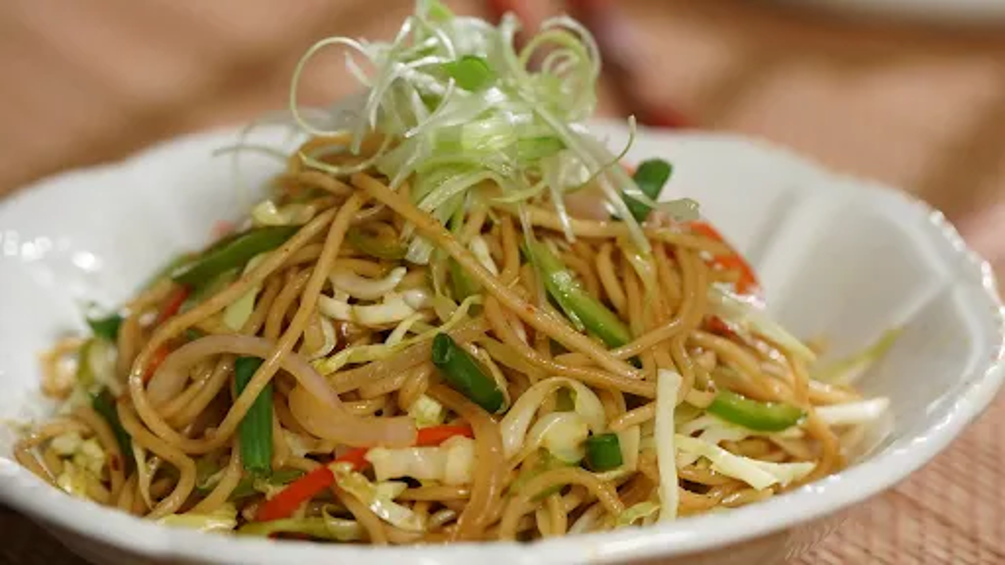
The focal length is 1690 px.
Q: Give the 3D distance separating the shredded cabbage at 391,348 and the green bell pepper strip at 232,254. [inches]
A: 1.9 in
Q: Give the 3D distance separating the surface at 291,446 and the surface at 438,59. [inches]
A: 3.4 in
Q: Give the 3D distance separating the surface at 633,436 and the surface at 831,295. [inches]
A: 4.0 in
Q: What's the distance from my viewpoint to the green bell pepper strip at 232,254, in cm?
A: 35.9 cm
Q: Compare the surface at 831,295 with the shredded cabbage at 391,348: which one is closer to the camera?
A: the shredded cabbage at 391,348
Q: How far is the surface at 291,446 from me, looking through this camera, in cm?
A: 32.9 cm
